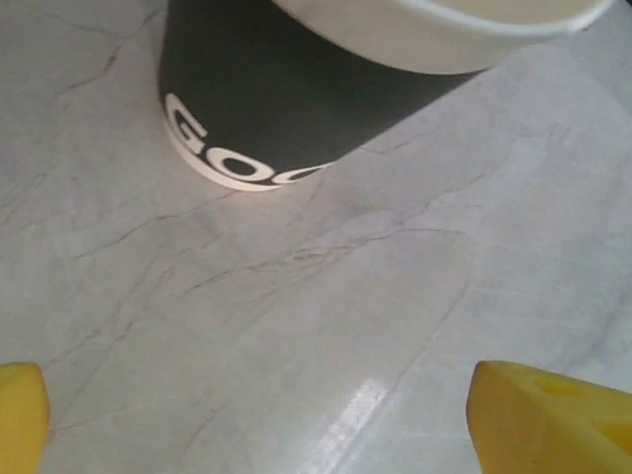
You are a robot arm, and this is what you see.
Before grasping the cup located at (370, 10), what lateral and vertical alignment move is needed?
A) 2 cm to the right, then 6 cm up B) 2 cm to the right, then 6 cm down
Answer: A
